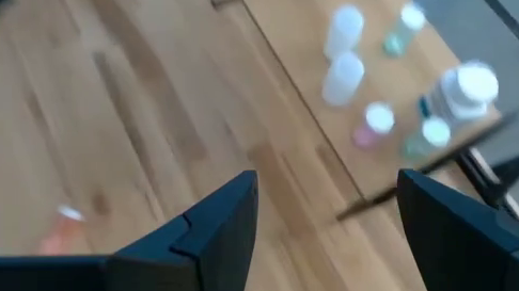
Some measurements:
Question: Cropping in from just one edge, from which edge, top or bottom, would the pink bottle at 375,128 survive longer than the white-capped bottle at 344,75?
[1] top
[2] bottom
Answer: [1] top

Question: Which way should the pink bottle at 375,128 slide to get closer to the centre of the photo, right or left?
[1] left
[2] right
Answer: [1] left

